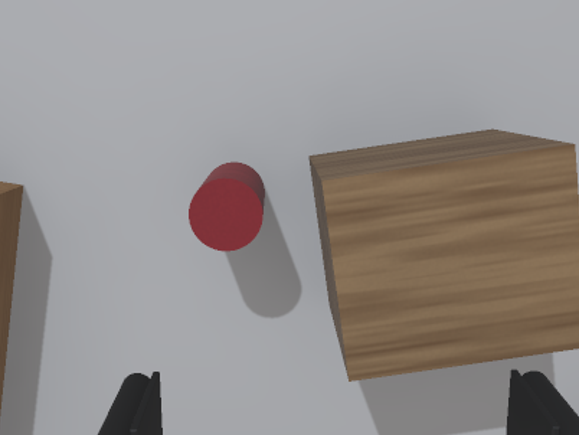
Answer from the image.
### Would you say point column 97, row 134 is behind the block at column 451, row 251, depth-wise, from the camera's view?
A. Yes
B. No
A

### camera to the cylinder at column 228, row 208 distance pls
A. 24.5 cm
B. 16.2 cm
B

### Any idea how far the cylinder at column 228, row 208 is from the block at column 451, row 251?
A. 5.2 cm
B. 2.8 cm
A

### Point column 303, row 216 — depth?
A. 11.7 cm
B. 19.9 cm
B

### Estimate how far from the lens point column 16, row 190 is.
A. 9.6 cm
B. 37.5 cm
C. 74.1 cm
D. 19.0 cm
D

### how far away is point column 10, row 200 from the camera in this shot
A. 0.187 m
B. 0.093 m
A

